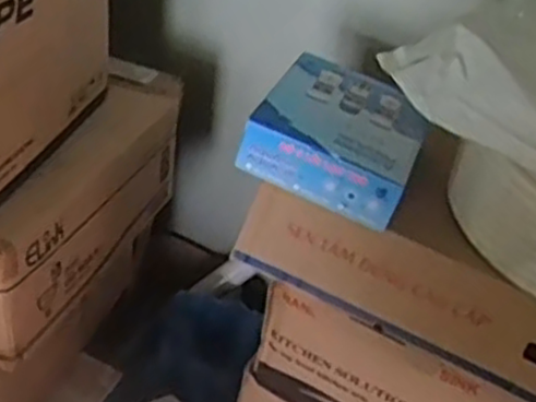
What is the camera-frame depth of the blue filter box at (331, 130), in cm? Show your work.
Edge pixels: (253, 110), (408, 179)
Physical span parallel to the image plane ≈ 25.0 cm
Span in the image = √((408 − 253)² + (179 − 110)²) = 170 px
Focal length ≈ 800 px
Distance from the camera = focal length × physical span / span in the image = 800 × 25.0 / 170 = 117.6 cm
